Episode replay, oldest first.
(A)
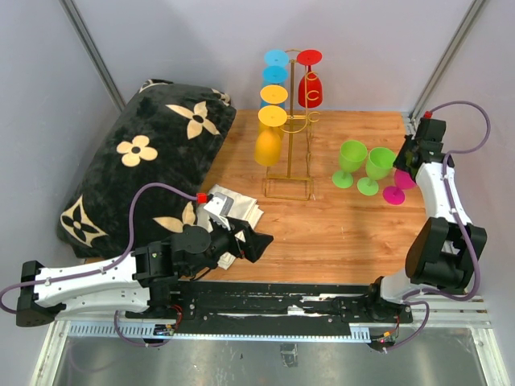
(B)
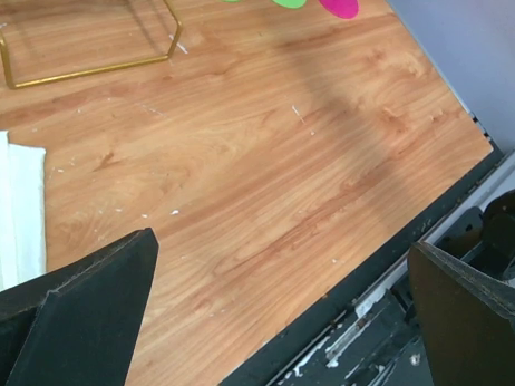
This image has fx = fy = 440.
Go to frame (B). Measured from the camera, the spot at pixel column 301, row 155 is 47 cm away.
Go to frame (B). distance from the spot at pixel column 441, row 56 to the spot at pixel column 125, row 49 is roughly 53 cm
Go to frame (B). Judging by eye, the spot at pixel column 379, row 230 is 47 cm from the camera.
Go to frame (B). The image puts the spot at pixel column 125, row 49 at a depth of 43 cm.
